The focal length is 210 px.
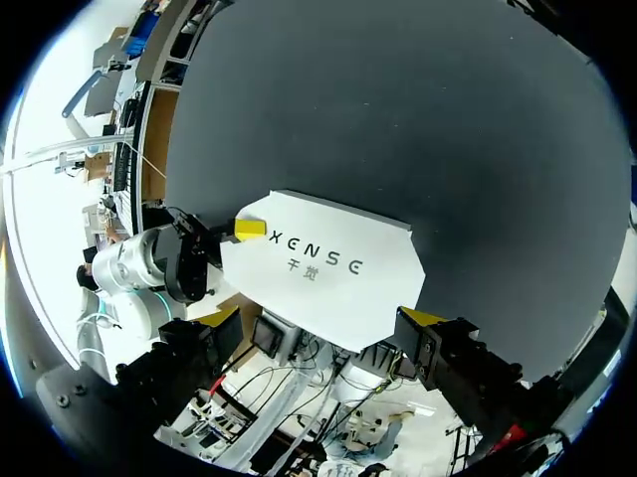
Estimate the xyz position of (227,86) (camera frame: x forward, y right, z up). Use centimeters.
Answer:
(32.9, -20.1, 32.8)

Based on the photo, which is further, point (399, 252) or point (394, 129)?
point (394, 129)

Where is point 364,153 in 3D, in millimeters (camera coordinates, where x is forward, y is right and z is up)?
(260, 58, 115)

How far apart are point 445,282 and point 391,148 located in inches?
7.71

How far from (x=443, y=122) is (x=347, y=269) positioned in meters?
0.22

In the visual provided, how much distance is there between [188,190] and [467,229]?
0.58m

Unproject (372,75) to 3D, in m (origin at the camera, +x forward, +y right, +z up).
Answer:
(0.222, 0.073, 0.231)

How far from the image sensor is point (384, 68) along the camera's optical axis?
211mm

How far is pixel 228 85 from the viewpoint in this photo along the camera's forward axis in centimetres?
32.8

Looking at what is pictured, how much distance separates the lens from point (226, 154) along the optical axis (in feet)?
1.20

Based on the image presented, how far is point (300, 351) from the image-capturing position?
120.8 centimetres

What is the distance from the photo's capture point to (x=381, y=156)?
0.826 ft

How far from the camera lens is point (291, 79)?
10.72 inches

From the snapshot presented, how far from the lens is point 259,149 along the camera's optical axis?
330 mm

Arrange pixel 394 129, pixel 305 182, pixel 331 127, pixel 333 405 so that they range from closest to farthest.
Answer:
pixel 394 129 → pixel 331 127 → pixel 305 182 → pixel 333 405

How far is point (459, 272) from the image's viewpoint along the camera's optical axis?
0.785 feet

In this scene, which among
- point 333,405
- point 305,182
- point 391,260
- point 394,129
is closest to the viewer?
point 391,260

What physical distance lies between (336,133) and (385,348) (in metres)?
1.14

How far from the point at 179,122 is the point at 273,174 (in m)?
0.40

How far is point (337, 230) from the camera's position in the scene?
23.8 centimetres

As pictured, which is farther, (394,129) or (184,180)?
(184,180)

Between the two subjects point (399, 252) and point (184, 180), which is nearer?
point (399, 252)

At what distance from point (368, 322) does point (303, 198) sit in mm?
172
